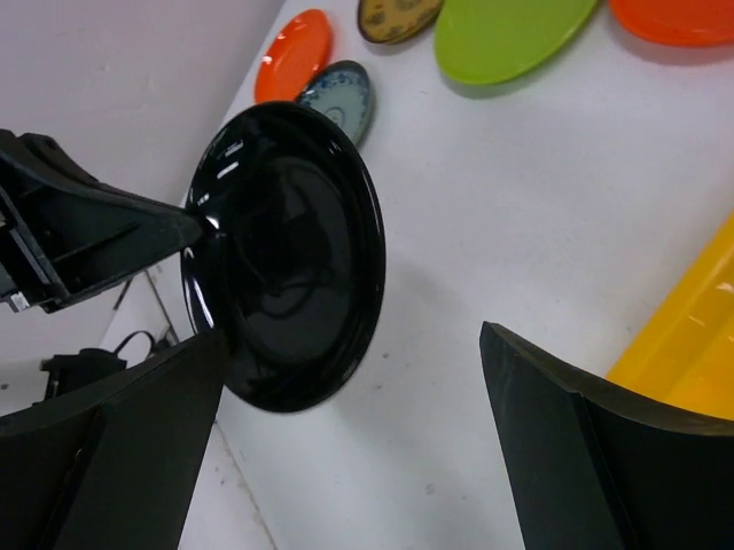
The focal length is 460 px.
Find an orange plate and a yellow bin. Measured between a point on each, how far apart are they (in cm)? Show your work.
Orange plate: at (296, 56), depth ≈ 60.4 cm
Yellow bin: at (677, 363), depth ≈ 22.3 cm
Offset across the image ≈ 42.2 cm
Depth offset = 60.4 − 22.3 = 38.1 cm
Distance = √(offset across the image² + depth offset²) = √(42.2² + 38.1²) = 56.9 cm
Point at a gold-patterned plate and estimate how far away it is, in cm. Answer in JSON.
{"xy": [385, 22], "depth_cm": 49.5}
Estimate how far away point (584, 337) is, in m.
0.279
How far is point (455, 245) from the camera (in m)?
0.361
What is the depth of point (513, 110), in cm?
35.9
